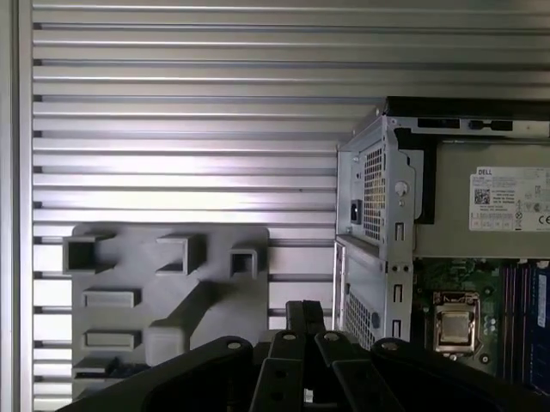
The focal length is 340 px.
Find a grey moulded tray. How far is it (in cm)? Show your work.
Pixel: (161, 289)
Endpoints: (72, 311), (267, 295)
Size in pixels = √((267 - 72)² + (311 - 295)²) = 196 px
Real size ≈ 21.8 cm
Depth = focal length · real size / size in pixels = 340 · 21.8 / 196 = 37.8 cm
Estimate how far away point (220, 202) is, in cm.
37.7
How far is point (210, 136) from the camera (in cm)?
37.5
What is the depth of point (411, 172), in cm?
20.7
